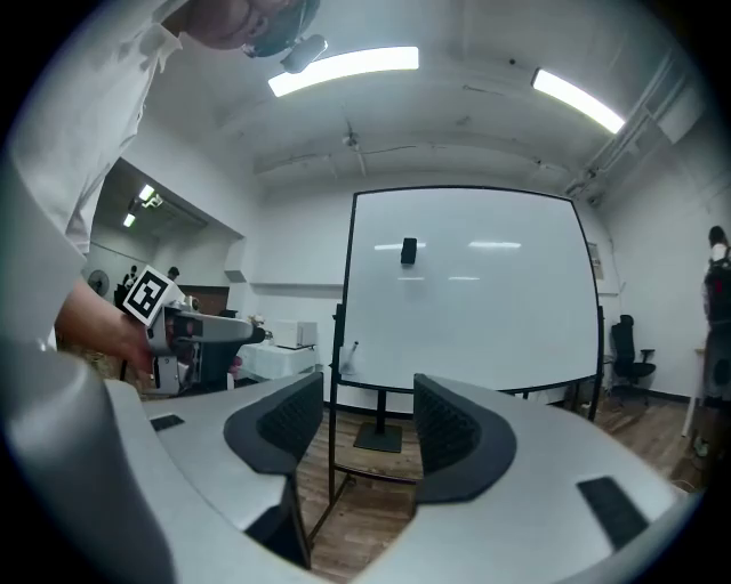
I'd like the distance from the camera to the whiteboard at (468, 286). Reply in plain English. 625 mm, roughly.
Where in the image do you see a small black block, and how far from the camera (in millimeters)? (408, 252), 671 mm
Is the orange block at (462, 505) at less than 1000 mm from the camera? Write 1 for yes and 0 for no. There isn't an orange block in this view.
